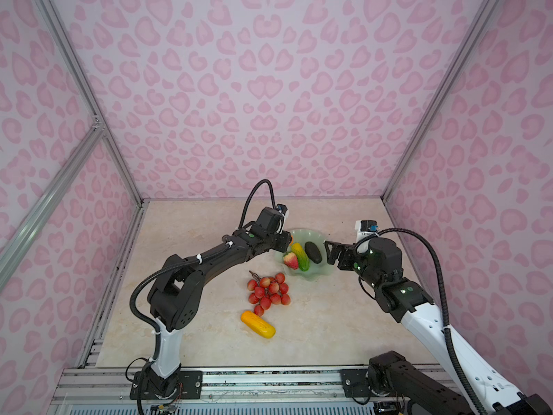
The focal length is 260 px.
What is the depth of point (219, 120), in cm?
97.9
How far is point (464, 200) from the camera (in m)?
0.836
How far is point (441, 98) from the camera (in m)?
0.880
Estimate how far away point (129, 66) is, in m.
0.834
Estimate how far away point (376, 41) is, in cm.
79.2
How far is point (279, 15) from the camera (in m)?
0.753
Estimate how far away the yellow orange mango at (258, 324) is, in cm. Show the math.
Endpoints: (242, 312), (274, 335)
Physical size ~ 12.4 cm
Apparent size = sqrt((274 - 242)**2 + (335 - 312)**2) = 39 px
Depth = focal length * physical size / apparent size = 260 * 12.4 / 39 = 82.7 cm
